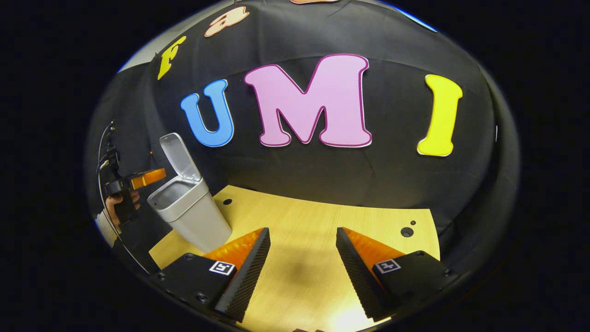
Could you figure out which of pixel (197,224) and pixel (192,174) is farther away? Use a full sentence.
In this photo, of pixel (197,224) and pixel (192,174), the more distant one is pixel (192,174).
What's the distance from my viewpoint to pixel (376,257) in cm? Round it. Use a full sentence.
From the lens, pixel (376,257) is about 8 cm away.
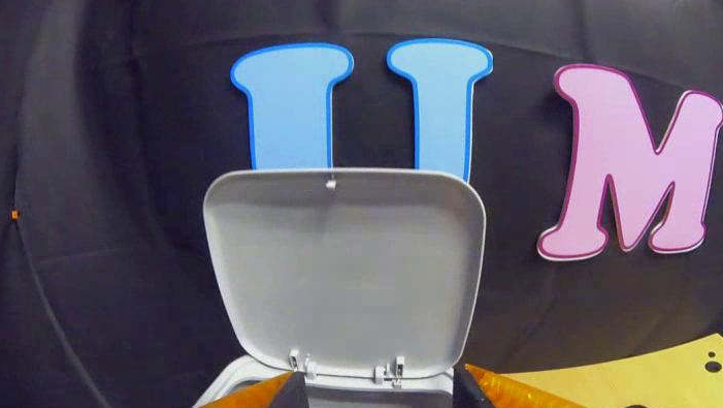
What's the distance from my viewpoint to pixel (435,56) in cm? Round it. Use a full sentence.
From the lens, pixel (435,56) is about 36 cm away.
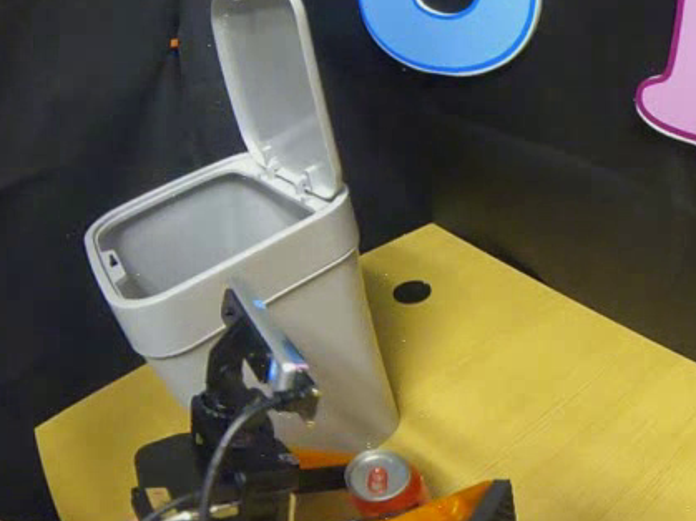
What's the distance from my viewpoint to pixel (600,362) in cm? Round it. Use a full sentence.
From the lens, pixel (600,362) is about 54 cm away.
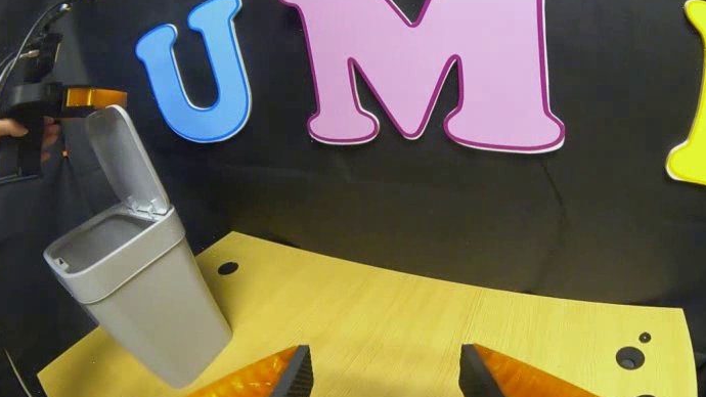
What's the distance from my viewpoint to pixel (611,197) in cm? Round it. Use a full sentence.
From the lens, pixel (611,197) is about 33 cm away.
